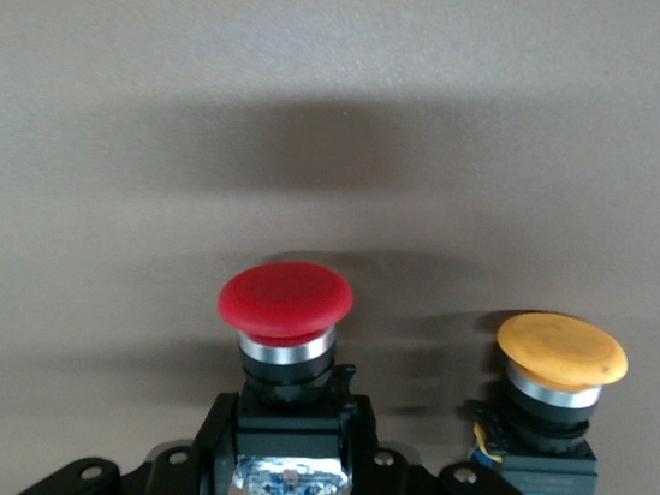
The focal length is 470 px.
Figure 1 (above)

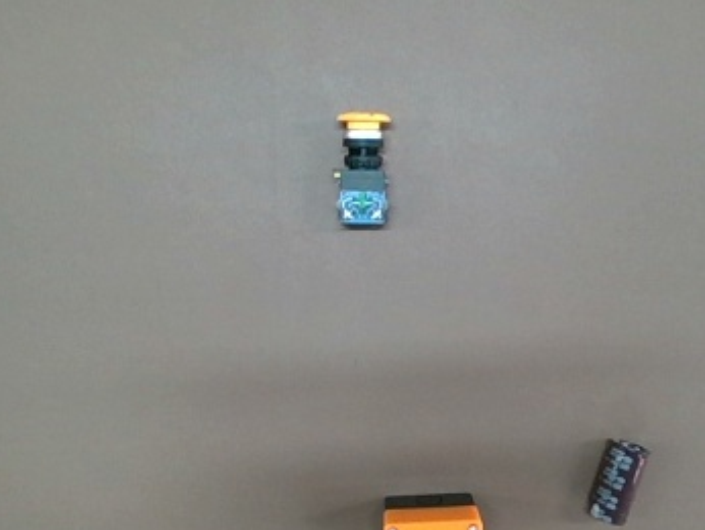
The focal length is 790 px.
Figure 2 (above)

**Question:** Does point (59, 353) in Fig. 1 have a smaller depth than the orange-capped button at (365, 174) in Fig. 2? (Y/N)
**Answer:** Y

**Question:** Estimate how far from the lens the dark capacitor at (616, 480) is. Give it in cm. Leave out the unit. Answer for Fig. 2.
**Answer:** 58.8

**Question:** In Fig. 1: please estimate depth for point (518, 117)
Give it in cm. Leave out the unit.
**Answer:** 15.4

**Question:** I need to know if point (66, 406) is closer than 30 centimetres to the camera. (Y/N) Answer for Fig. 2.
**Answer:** N

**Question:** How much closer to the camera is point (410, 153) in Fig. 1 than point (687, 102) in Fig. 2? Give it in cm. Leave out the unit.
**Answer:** 43.8

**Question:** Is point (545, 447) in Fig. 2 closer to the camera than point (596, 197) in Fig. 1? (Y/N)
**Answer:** N

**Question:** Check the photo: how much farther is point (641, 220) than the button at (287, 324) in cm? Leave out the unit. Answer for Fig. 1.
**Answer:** 3.4

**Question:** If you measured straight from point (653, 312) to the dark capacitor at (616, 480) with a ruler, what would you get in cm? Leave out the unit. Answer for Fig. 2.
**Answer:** 13.3

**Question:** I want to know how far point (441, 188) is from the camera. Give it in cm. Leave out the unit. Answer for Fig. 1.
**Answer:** 16.1

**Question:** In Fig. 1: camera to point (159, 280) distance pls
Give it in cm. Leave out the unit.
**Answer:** 17.5

